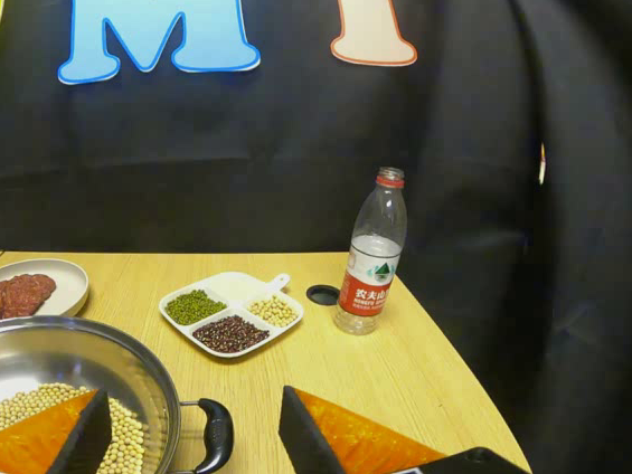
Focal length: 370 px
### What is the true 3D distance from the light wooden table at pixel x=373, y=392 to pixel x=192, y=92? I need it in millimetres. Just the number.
563

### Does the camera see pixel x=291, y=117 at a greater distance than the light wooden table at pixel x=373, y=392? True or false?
True

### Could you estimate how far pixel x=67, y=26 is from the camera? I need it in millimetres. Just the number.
416

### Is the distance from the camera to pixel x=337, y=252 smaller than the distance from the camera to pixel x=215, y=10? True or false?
False

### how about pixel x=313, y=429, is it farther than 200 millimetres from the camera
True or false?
False

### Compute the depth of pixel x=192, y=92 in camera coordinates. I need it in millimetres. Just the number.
535

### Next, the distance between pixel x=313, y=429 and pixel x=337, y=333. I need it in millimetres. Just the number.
353

